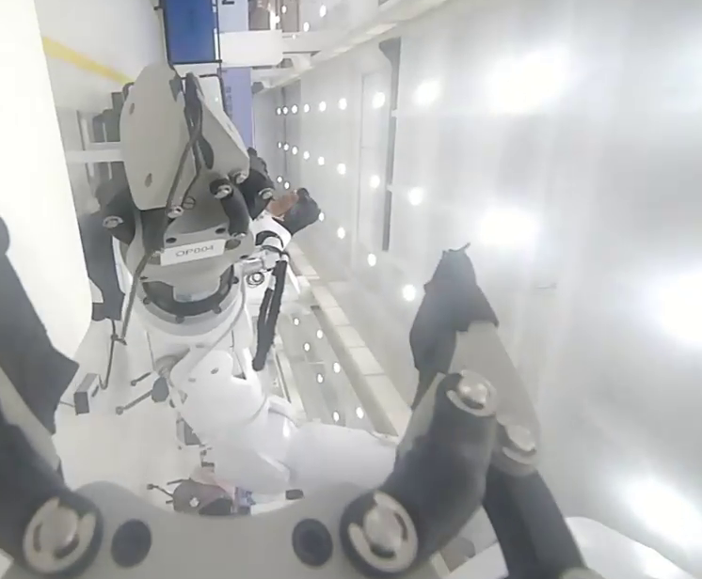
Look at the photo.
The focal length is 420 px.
camera to point <599, 179> distance pls
Report lengths in m. Round it.
Answer:
4.4
What's the camera's distance to point <383, 43> in m? Round it.
Answer:
6.1
How far apart are point <660, 376> and point <222, 23> in real space, point to point in m? Round it.
Answer:
6.1
What's the camera depth reading for point <660, 376> in m? Round it.
Answer:
4.4
Guess how far point <222, 23> is from the lens. Report lengths in m. Round it.
Answer:
5.3
Farther one, point <67, 528> or point <665, 521>?
Answer:
point <665, 521>
How far off is point <599, 179> from point <383, 43> in m? Round it.
Answer:
3.5
